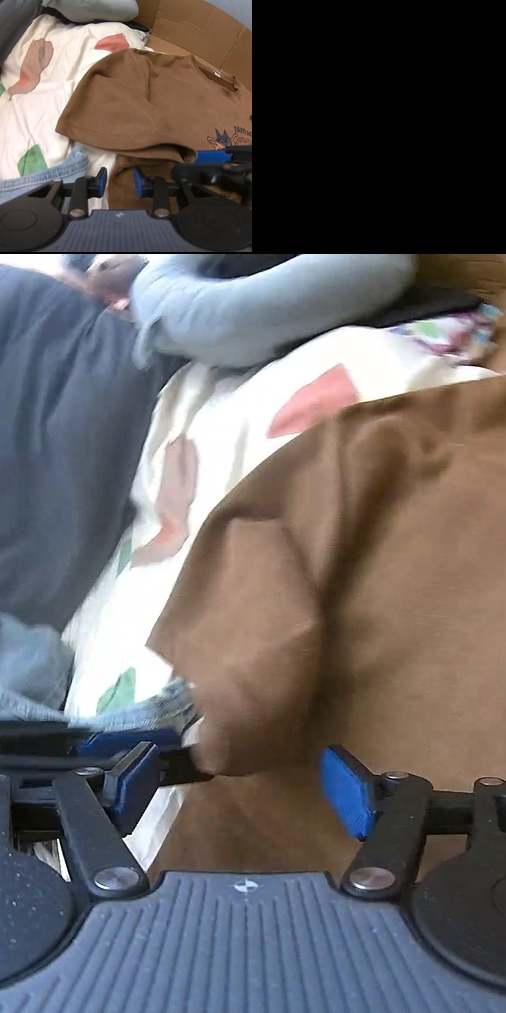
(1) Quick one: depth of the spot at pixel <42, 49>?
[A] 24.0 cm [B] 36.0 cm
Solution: A
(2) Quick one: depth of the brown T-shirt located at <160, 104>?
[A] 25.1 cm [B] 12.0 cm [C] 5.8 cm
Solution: A
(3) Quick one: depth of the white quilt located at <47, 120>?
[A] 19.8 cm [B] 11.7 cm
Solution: A
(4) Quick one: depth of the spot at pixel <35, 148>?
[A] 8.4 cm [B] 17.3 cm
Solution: B
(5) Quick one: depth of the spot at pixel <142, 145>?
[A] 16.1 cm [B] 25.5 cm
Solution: A
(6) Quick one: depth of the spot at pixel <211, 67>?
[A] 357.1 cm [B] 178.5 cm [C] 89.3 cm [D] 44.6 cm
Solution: D
